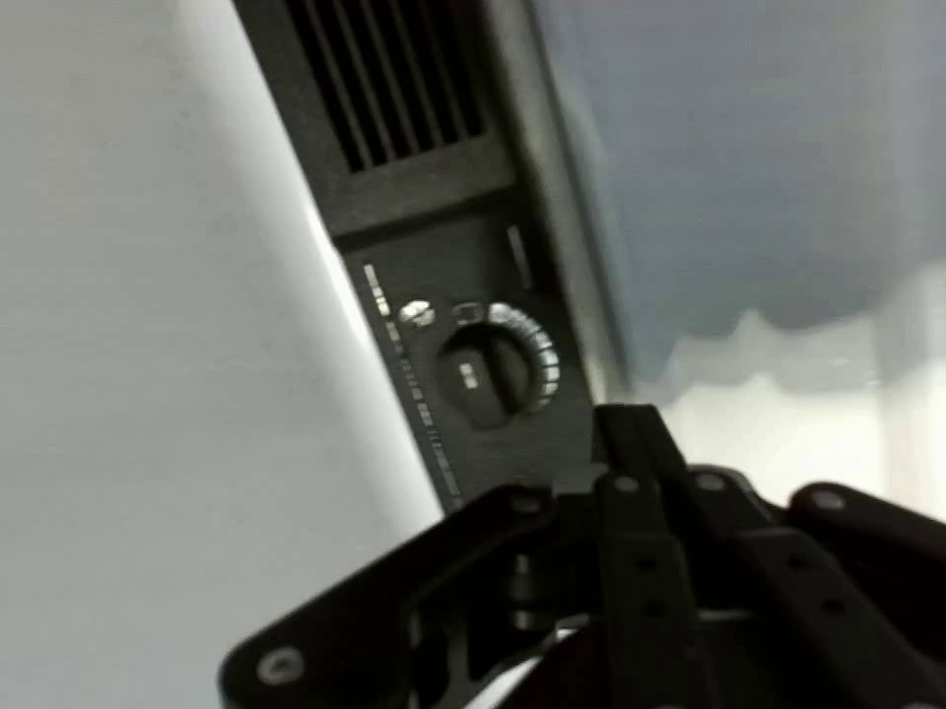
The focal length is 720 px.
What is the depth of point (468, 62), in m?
0.15
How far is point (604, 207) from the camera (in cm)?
16.7
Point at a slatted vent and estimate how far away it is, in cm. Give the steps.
Location: (381, 42)
Edges: (319, 86), (458, 45)
Apparent span = √((458 − 319)² + (86 − 45)²) = 145 px
Physical span ≈ 3.2 cm
Depth = focal length × physical span / apparent span = 720 × 3.2 / 145 = 15.9 cm
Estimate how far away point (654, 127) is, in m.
0.15
